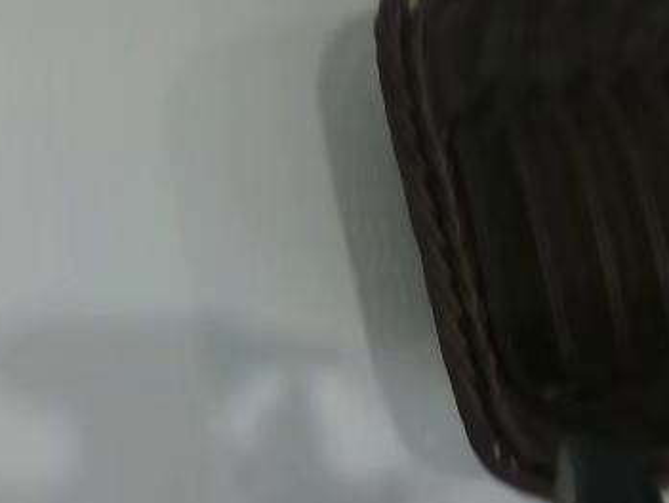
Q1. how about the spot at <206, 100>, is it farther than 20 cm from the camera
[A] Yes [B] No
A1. A

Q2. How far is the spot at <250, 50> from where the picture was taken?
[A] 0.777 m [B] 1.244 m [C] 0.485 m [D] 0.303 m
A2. C

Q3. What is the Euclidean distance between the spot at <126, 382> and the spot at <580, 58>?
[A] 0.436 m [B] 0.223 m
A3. B

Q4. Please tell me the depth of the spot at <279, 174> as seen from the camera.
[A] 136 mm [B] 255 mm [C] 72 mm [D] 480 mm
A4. D

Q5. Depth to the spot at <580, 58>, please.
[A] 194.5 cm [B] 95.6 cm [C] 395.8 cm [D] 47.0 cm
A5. D

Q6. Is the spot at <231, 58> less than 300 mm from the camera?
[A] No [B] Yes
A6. A

